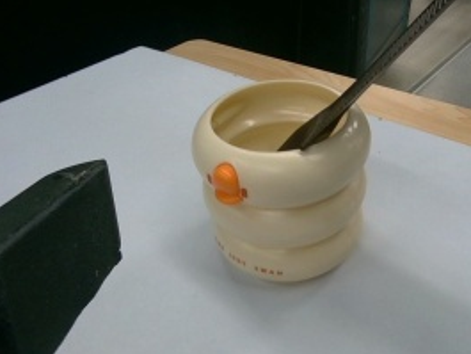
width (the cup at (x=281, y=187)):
9.5cm
